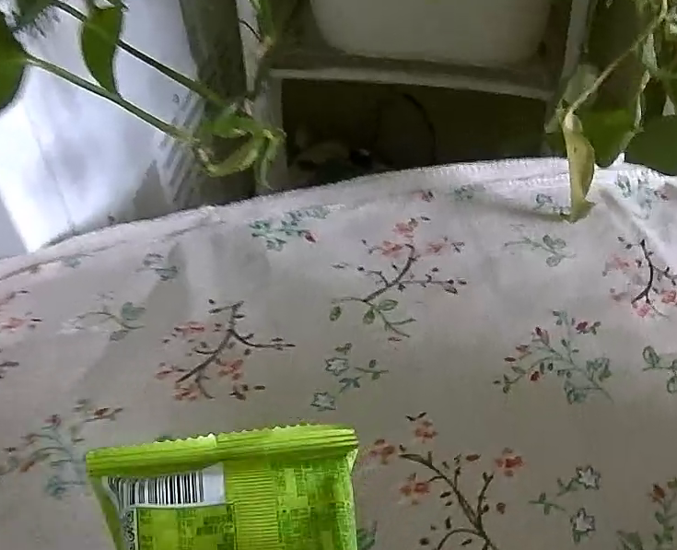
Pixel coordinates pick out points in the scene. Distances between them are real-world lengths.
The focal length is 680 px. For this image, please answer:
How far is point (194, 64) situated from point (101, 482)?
18.14 inches

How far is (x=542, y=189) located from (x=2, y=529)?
0.300m

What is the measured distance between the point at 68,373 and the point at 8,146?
11.4cm

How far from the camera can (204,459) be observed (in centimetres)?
14.7

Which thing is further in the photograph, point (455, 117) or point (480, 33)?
point (455, 117)

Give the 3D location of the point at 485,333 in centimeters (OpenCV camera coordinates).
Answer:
(6.1, 2.2, 27.9)

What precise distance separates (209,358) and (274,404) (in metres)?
0.036

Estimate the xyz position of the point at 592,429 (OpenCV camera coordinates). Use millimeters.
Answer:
(97, 54, 242)

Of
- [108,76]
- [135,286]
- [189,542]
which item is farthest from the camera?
[108,76]

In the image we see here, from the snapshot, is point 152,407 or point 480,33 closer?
point 152,407

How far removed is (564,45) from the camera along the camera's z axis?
0.499 meters

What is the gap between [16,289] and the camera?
1.021 feet

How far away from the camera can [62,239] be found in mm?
346

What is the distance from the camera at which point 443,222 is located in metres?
0.334

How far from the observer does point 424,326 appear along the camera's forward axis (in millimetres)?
282

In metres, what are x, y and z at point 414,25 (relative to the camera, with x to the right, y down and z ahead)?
(0.064, -0.199, 0.517)

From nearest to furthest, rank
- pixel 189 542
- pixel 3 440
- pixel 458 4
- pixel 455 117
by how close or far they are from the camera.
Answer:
pixel 189 542, pixel 3 440, pixel 458 4, pixel 455 117

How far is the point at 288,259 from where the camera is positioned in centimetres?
31.5

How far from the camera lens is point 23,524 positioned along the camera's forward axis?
215mm

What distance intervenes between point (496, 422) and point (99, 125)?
0.911 feet

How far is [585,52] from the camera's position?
1.513ft

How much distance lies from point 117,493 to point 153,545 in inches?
0.63

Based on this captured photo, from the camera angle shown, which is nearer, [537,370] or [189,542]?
[189,542]
